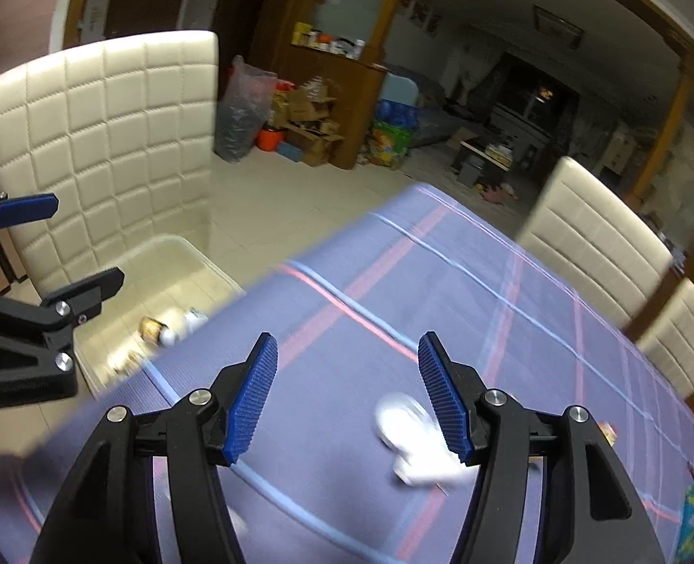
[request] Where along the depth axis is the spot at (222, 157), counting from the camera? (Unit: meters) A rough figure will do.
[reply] 1.92 m
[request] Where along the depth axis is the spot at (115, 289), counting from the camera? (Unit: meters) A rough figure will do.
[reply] 0.13 m
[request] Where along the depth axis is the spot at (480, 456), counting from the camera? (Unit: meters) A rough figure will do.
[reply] 0.06 m
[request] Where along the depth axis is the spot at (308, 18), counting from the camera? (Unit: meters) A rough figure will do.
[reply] 1.75 m
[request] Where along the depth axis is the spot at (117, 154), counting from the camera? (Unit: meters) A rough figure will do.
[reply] 0.32 m
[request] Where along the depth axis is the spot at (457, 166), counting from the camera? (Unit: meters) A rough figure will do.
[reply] 3.06 m
